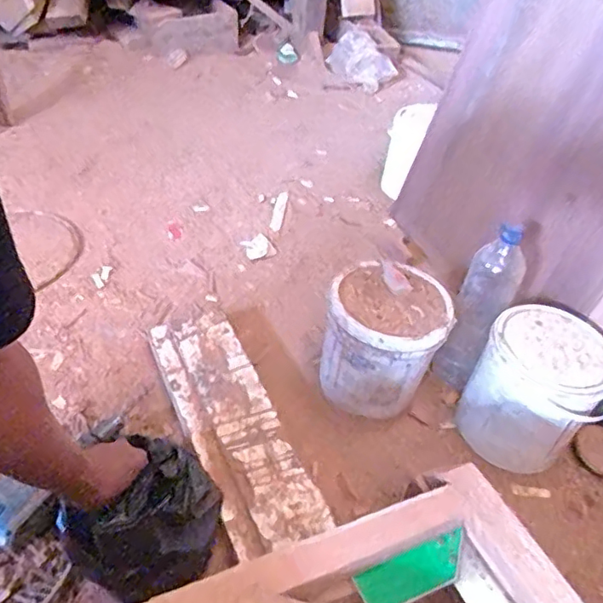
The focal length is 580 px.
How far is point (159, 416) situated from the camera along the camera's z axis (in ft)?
2.936

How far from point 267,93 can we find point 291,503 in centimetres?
183.6

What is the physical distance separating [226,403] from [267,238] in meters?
0.559

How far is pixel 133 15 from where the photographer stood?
212.0 centimetres

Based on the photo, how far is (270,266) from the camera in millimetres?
1273

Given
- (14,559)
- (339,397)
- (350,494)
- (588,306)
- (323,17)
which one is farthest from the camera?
(323,17)

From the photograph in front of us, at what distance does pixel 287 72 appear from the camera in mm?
2301

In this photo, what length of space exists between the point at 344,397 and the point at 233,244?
52.3 centimetres

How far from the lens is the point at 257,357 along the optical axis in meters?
1.035

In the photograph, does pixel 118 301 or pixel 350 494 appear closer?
pixel 350 494

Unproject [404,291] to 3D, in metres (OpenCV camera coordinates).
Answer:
(0.162, -0.015, 0.907)

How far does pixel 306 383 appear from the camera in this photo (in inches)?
39.56

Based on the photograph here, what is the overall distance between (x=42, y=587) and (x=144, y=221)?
2.769ft

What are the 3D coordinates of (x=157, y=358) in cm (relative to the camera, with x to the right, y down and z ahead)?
(-23.8, 9.4, 95.7)

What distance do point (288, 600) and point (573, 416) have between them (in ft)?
1.826

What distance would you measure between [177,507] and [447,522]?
12.21 inches

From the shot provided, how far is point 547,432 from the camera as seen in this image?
0.853 metres

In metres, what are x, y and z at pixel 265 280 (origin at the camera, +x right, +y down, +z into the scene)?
(-0.077, -0.044, 1.230)

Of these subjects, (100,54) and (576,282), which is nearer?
(576,282)

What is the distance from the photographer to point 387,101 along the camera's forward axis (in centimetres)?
220.9

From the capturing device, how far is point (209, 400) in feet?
2.901

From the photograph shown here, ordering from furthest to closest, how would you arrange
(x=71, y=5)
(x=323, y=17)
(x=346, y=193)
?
(x=323, y=17) → (x=71, y=5) → (x=346, y=193)

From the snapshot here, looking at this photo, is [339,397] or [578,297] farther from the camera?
[578,297]
